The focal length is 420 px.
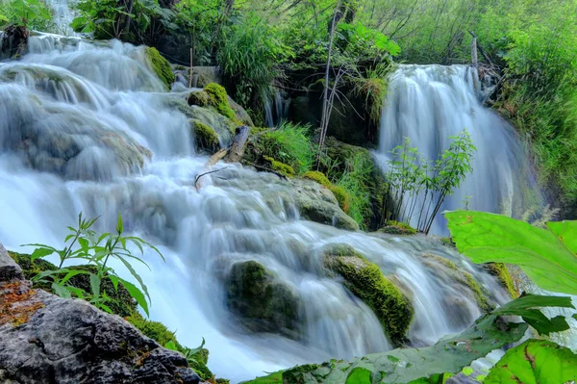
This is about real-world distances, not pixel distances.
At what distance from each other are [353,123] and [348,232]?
4.04 m

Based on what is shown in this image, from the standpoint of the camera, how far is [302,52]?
877 centimetres

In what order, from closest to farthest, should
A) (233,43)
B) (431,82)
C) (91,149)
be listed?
(91,149) < (233,43) < (431,82)

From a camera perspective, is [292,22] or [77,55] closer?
[77,55]

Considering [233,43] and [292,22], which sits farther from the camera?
[292,22]

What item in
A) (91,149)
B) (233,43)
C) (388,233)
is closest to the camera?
(91,149)

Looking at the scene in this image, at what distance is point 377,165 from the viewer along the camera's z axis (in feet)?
25.6

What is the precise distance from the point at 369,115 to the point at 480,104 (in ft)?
8.89

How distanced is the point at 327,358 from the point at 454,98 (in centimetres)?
761

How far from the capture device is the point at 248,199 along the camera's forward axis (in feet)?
15.0

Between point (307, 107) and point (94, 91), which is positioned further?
point (307, 107)

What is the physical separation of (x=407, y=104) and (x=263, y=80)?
120 inches

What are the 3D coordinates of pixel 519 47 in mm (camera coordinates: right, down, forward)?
(5123, -3195, 9234)

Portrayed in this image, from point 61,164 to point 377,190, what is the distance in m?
5.03

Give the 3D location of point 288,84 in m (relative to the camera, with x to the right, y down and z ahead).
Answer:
(0.01, -2.26, 8.77)

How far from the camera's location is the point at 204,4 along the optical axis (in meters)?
8.11

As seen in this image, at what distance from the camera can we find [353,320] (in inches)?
125

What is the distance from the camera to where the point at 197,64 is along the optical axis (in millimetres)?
8195

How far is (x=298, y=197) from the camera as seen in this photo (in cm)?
512

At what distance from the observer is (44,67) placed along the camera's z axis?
5.71 metres

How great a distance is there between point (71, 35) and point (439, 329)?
1024 centimetres

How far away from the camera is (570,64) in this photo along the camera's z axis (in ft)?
28.4

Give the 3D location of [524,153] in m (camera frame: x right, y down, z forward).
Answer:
(4.86, -0.79, 8.59)
